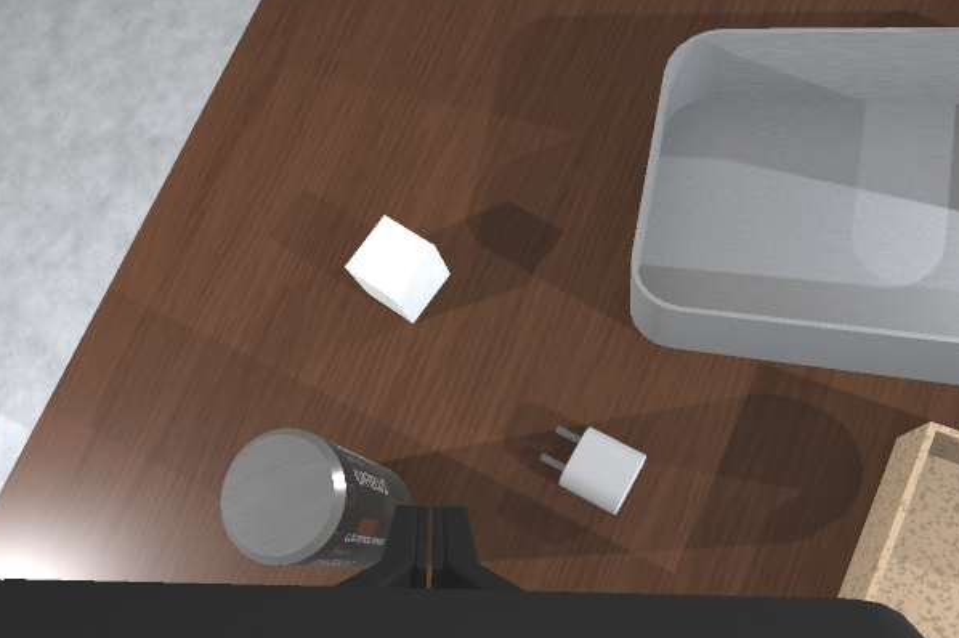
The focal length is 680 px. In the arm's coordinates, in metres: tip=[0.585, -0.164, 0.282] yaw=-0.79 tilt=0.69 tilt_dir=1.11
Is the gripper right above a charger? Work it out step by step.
Charger: at (598, 468)
Where the gripper would land if lowered vertically: (545, 559)
Gap right in the picture ≈ 0.033 m
Gap up in the picture ≈ 0.050 m
Picture right, in the arm's axes = (cos(yaw), sin(yaw)) = (cos(-0.79), sin(-0.79)) = (0.704, -0.710)
Picture up, in the arm's axes = (-sin(yaw), cos(yaw)) = (0.710, 0.704)
Move = gap right × picture right + gap up × picture up = 0.033 × (0.704, -0.710) + 0.050 × (0.710, 0.704) = (0.059, 0.012) m
Goal = tip + move = (0.585, -0.164) + (0.059, 0.012) = (0.644, -0.152) m
Distance to move = √(0.059² + 0.012²) = 0.060 m
Lined up (within 0.02 m)? 0.060 ≥ 0.02, so no
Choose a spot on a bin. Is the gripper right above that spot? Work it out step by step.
Bin: at (831, 201)
Where the gripper would land if lowered vertically: (545, 559)
Gap right in the picture ≈ 0.175 m
Gap up in the picture ≈ 0.212 m
Picture right, in the arm's axes = (cos(yaw), sin(yaw)) = (cos(-0.79), sin(-0.79)) = (0.704, -0.710)
Picture up, in the arm's axes = (-sin(yaw), cos(yaw)) = (0.710, 0.704)
Move = gap right × picture right + gap up × picture up = 0.175 × (0.704, -0.710) + 0.212 × (0.710, 0.704) = (0.274, 0.025) m
Goal = tip + move = (0.585, -0.164) + (0.274, 0.025) = (0.859, -0.139) m
Distance to move = √(0.274² + 0.025²) = 0.275 m
Lined up (within 0.02 m)? 0.275 ≥ 0.02, so no
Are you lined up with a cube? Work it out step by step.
Cube: at (398, 268)
Where the gripper would land if lowered vertically: (545, 559)
Gap right in the picture ≈ -0.084 m
Gap up in the picture ≈ 0.176 m
Picture right, in the arm's axes = (cos(yaw), sin(yaw)) = (cos(-0.79), sin(-0.79)) = (0.704, -0.710)
Picture up, in the arm's axes = (-sin(yaw), cos(yaw)) = (0.710, 0.704)
Move = gap right × picture right + gap up × picture up = -0.084 × (0.704, -0.710) + 0.176 × (0.710, 0.704) = (0.066, 0.184) m
Goal = tip + move = (0.585, -0.164) + (0.066, 0.184) = (0.651, 0.020) m
Distance to move = √(0.066² + 0.184²) = 0.195 m
Lined up (within 0.02 m)? 0.195 ≥ 0.02, so no
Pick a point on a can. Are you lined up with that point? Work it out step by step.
Can: at (308, 502)
Where the gripper would land if lowered vertically: (545, 559)
Gap right in the picture ≈ -0.098 m
Gap up in the picture ≈ 0.021 m
Picture right, in the arm's axes = (cos(yaw), sin(yaw)) = (cos(-0.79), sin(-0.79)) = (0.704, -0.710)
Picture up, in the arm's axes = (-sin(yaw), cos(yaw)) = (0.710, 0.704)
Move = gap right × picture right + gap up × picture up = -0.098 × (0.704, -0.710) + 0.021 × (0.710, 0.704) = (-0.054, 0.084) m
Goal = tip + move = (0.585, -0.164) + (-0.054, 0.084) = (0.531, -0.080) m
Distance to move = √((-0.054)² + 0.084²) = 0.100 m
Lined up (within 0.02 m)? 0.100 ≥ 0.02, so no
